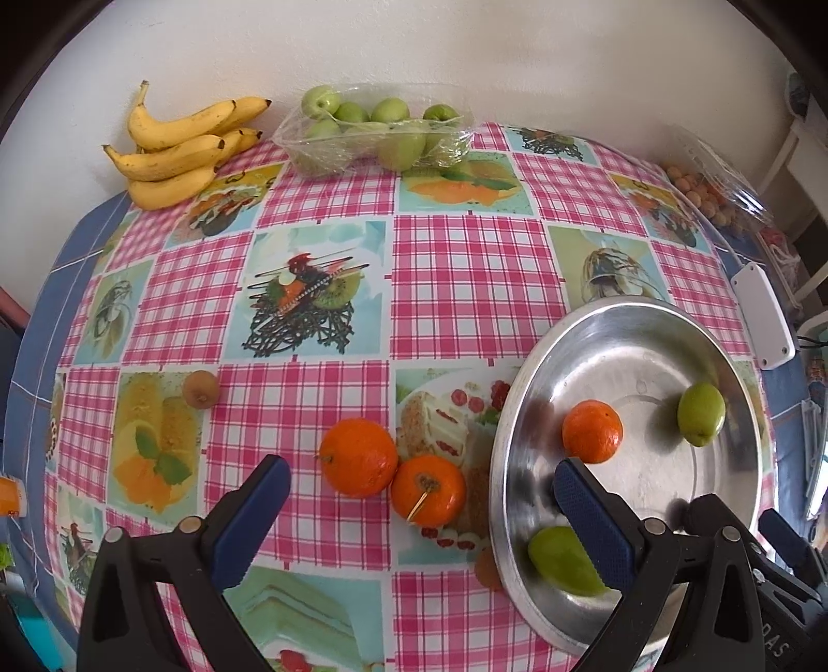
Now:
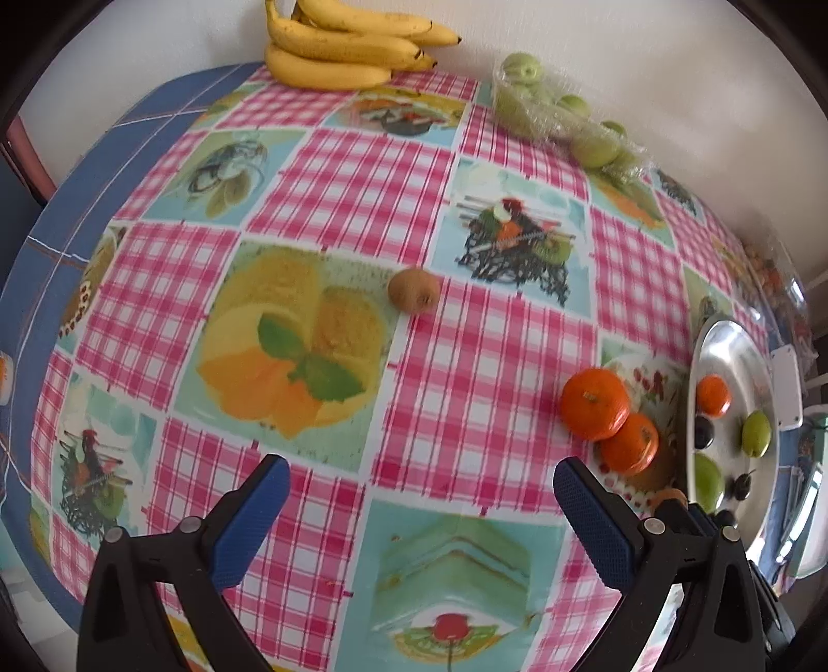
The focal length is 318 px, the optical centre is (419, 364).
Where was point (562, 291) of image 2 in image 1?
[343, 335]
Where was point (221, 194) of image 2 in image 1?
[110, 335]
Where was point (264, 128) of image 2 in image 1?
[131, 264]
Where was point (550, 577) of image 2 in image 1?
[378, 628]
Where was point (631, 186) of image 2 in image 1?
[469, 165]
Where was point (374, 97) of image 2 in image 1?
[207, 197]
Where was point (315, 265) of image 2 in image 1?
[157, 383]
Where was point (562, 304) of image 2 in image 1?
[341, 350]
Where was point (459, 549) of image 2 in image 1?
[275, 596]
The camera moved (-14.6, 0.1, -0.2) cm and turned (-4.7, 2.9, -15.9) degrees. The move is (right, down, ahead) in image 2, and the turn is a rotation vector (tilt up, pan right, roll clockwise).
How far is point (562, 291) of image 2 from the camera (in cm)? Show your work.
Match in image 1: (343, 335)
Lens distortion: too large to triangulate
Depth ≈ 19.6 cm
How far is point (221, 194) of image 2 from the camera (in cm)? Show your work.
Match in image 1: (110, 335)
Lens distortion: too large to triangulate
Depth ≈ 18.2 cm
